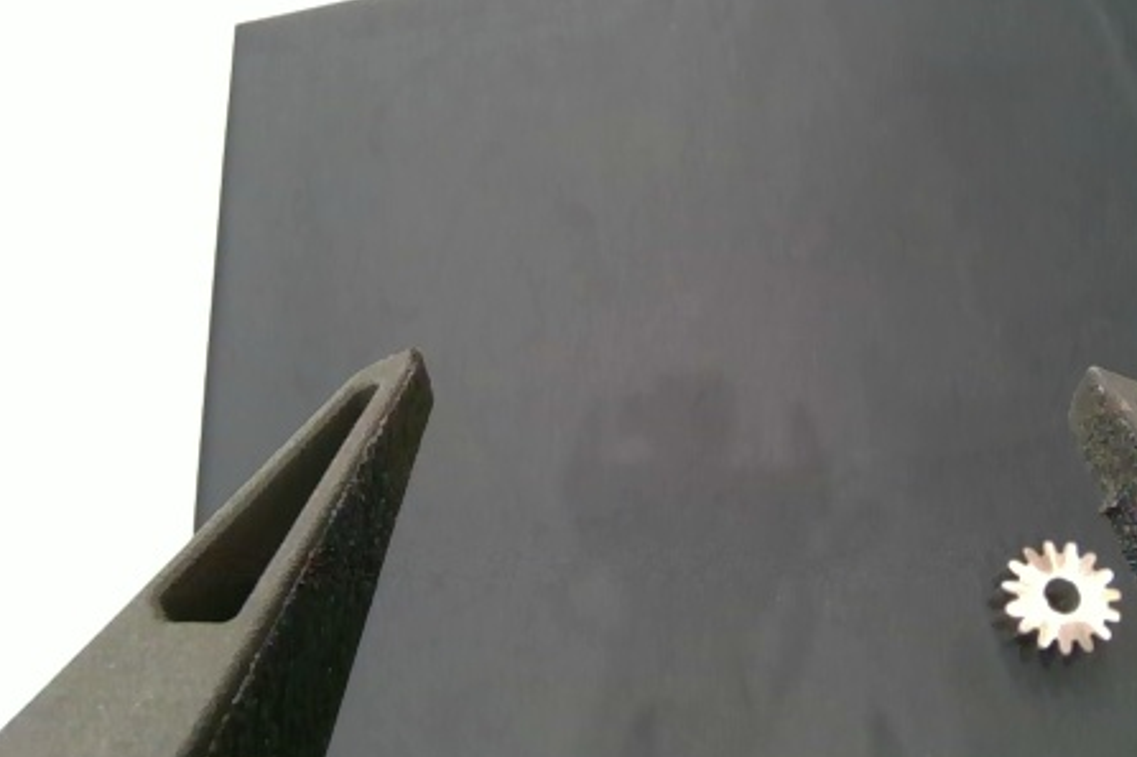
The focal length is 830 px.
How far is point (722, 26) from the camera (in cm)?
56.7
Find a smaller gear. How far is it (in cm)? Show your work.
Location: (1059, 605)
Edge pixels: (1010, 598), (1117, 598)
Span in pixels = 1117 − 1010 = 107 px
Physical span ≈ 4.7 cm
Depth = focal length × physical span / span in pixels = 830 × 4.7 / 107 = 36.5 cm
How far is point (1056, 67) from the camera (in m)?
0.531
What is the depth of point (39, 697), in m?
0.068
